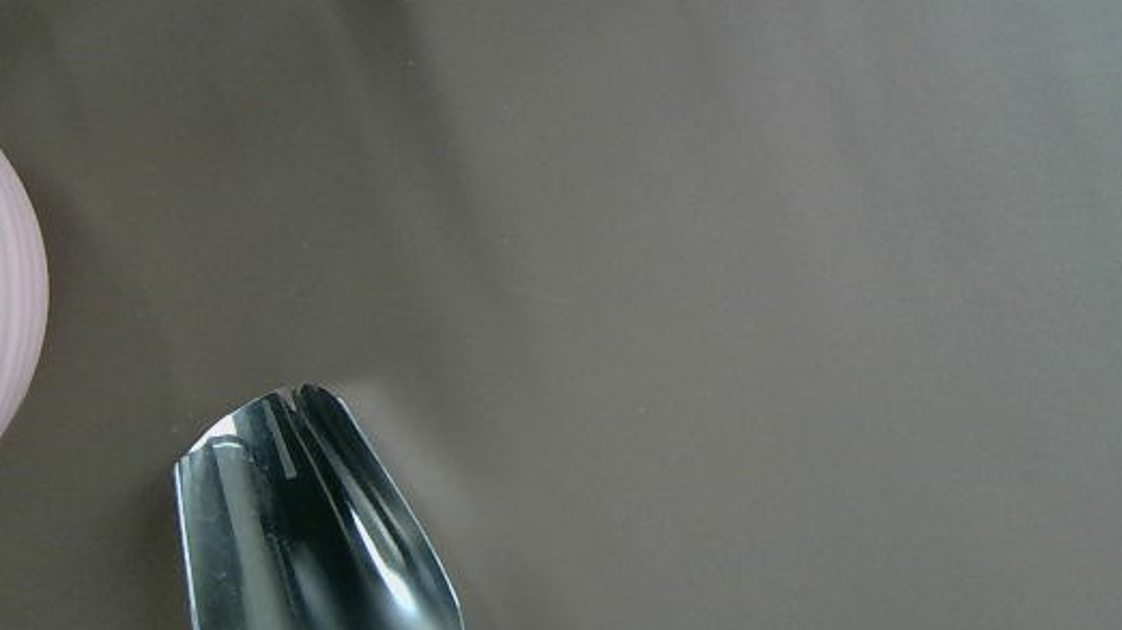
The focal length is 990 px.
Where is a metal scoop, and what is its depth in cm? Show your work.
Location: (327, 620)
Edges: (190, 593), (440, 562)
Apparent size = √((440 - 190)² + (593 - 562)²) = 252 px
Real size ≈ 9.3 cm
Distance = focal length · real size / apparent size = 990 · 9.3 / 252 = 36.5 cm
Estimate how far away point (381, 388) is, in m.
0.391
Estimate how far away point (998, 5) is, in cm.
39.0
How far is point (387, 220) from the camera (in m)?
0.392
